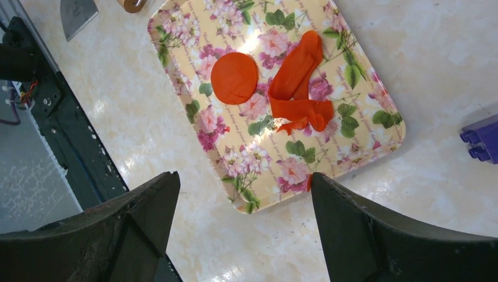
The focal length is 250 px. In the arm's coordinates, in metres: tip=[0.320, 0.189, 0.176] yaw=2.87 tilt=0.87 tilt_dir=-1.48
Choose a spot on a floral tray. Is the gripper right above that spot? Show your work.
Floral tray: pixel (265, 161)
Where the gripper would land: (296, 151)
Gap right in the image ≈ -0.039 m
Gap up in the image ≈ -0.014 m
Image right, in the arm's axes = (cos(yaw), sin(yaw)) = (cos(2.87), sin(2.87)) = (-0.963, 0.268)
Image up, in the arm's axes = (-sin(yaw), cos(yaw)) = (-0.268, -0.963)
Move = gap right × image right + gap up × image up = -0.039 × (-0.963, 0.268) + (-0.014) × (-0.268, -0.963) = (0.041, 0.003) m
New position = tip + move = (0.320, 0.189) + (0.041, 0.003) = (0.361, 0.192) m
Length of the move = √(0.041² + 0.003²) = 0.041 m
Lined up (within 0.02 m)? 0.041 ≥ 0.02, so no
